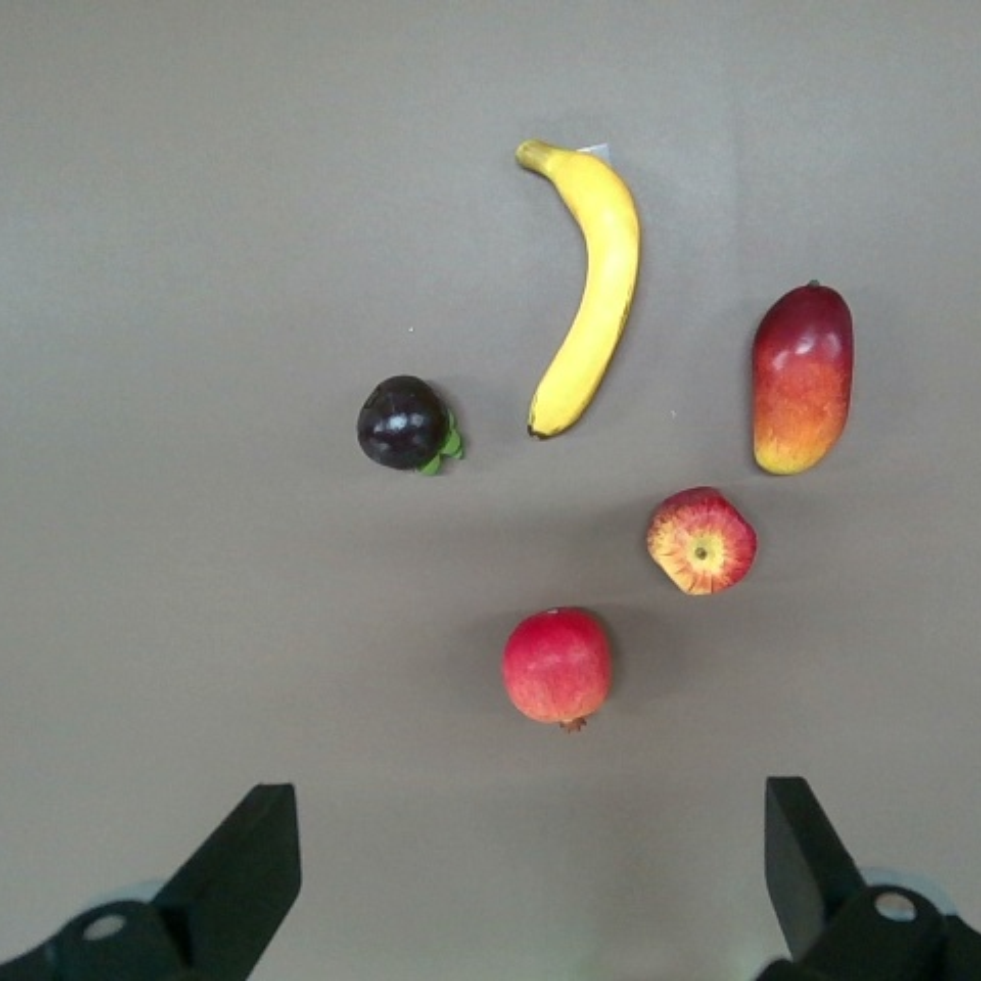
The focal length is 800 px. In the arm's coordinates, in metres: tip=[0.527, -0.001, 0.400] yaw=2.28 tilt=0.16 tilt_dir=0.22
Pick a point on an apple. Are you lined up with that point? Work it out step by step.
Apple: pixel (699, 540)
Where the gripper would land: (614, 458)
Error right in the picture ≈ 0.056 m
Error up in the picture ≈ -0.043 m
Picture right, in the arm's axes = (cos(yaw), sin(yaw)) = (cos(2.28), sin(2.28)) = (-0.651, 0.759)
Picture up, in the arm's axes = (-sin(yaw), cos(yaw)) = (-0.759, -0.651)
Move = error right · picture right + error up · picture up = 0.056 · (-0.651, 0.759) + (-0.043) · (-0.759, -0.651) = (-0.004, 0.070) m
New position = tip + move = (0.527, -0.001) + (-0.004, 0.070) = (0.523, 0.069) m
Length of the move = √((-0.004)² + 0.070²) = 0.070 m
Lined up (within 0.02 m)? 0.070 ≥ 0.02, so no
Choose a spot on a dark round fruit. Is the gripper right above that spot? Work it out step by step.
Dark round fruit: pixel (405, 417)
Where the gripper would land: (614, 458)
Error right in the picture ≈ -0.131 m
Error up in the picture ≈ 0.037 m
Picture right, in the arm's axes = (cos(yaw), sin(yaw)) = (cos(2.28), sin(2.28)) = (-0.651, 0.759)
Picture up, in the arm's axes = (-sin(yaw), cos(yaw)) = (-0.759, -0.651)
Move = error right · picture right + error up · picture up = -0.131 · (-0.651, 0.759) + 0.037 · (-0.759, -0.651) = (0.057, -0.124) m
New position = tip + move = (0.527, -0.001) + (0.057, -0.124) = (0.584, -0.125) m
Length of the move = √(0.057² + (-0.124)²) = 0.136 m
Lined up (within 0.02 m)? 0.136 ≥ 0.02, so no
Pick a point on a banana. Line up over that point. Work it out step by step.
Banana: pixel (595, 195)
Where the gripper would land: (614, 458)
Error right in the picture ≈ -0.008 m
Error up in the picture ≈ 0.172 m
Picture right, in the arm's axes = (cos(yaw), sin(yaw)) = (cos(2.28), sin(2.28)) = (-0.651, 0.759)
Picture up, in the arm's axes = (-sin(yaw), cos(yaw)) = (-0.759, -0.651)
Move = error right · picture right + error up · picture up = -0.008 · (-0.651, 0.759) + 0.172 · (-0.759, -0.651) = (-0.125, -0.118) m
New position = tip + move = (0.527, -0.001) + (-0.125, -0.118) = (0.402, -0.119) m
Length of the move = √((-0.125)² + (-0.118)²) = 0.172 m
Lined up already (within 0.02 m)? 0.172 ≥ 0.02, so no
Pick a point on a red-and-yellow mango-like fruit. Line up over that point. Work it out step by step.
Red-and-yellow mango-like fruit: pixel (806, 332)
Where the gripper would land: (614, 458)
Error right in the picture ≈ 0.120 m
Error up in the picture ≈ 0.086 m
Picture right, in the arm's axes = (cos(yaw), sin(yaw)) = (cos(2.28), sin(2.28)) = (-0.651, 0.759)
Picture up, in the arm's axes = (-sin(yaw), cos(yaw)) = (-0.759, -0.651)
Move = error right · picture right + error up · picture up = 0.120 · (-0.651, 0.759) + 0.086 · (-0.759, -0.651) = (-0.143, 0.035) m
New position = tip + move = (0.527, -0.001) + (-0.143, 0.035) = (0.384, 0.034) m
Length of the move = √((-0.143)² + 0.035²) = 0.147 m
Lined up already (within 0.02 m)? 0.147 ≥ 0.02, so no
